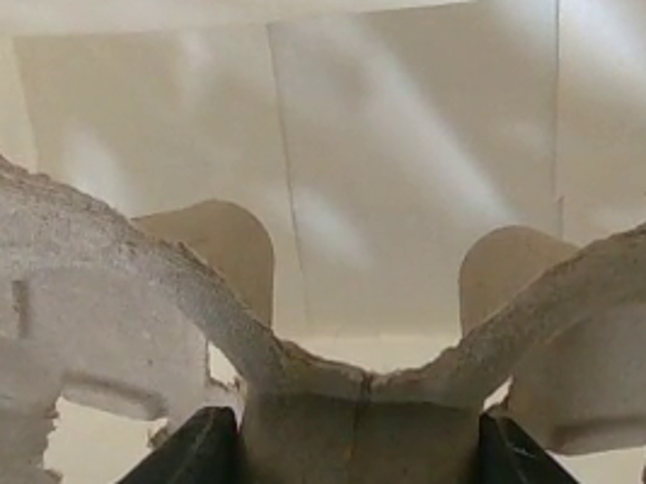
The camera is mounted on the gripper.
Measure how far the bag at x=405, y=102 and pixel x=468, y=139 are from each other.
Roughly 2.0 cm.
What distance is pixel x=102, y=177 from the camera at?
Roughly 28.0 cm.
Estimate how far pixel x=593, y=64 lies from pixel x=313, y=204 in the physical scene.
Roughly 8.7 cm.
